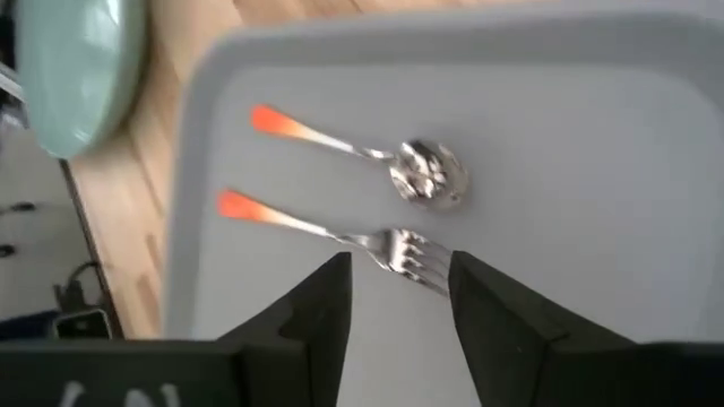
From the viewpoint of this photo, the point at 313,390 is 62 millimetres away.
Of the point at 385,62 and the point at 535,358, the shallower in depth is the point at 535,358.
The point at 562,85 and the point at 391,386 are 190 millimetres apart.
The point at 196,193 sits 306 millimetres from the camera.
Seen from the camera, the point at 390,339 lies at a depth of 221 millimetres.
